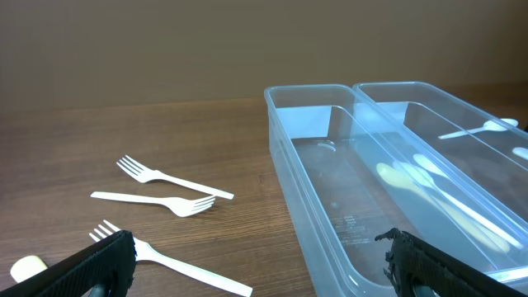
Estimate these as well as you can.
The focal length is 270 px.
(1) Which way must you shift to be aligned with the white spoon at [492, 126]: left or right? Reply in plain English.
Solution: In this image, the white spoon at [492, 126] sits on the gripper's right.
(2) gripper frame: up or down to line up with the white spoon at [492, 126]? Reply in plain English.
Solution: To aim directly at the white spoon at [492, 126], the end effector must shift, in its own frame, down.
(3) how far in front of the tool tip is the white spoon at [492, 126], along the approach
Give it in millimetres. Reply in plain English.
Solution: The approach depth from the fingertips to the white spoon at [492, 126] is about 231 millimetres.
